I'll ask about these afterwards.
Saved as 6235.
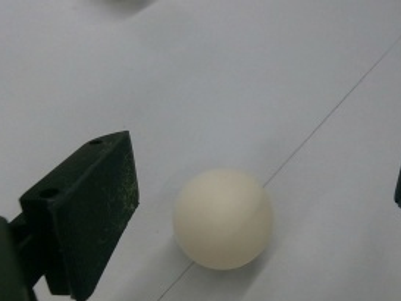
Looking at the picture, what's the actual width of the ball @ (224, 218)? ~37 mm.
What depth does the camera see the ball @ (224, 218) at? ~111 mm.
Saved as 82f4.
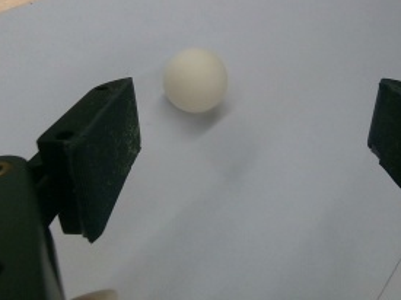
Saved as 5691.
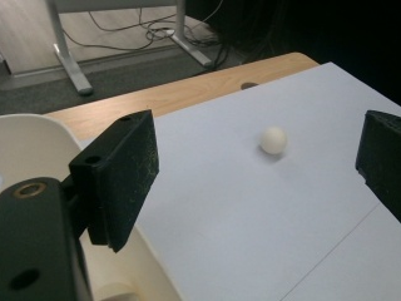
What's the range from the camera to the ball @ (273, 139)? ~387 mm.
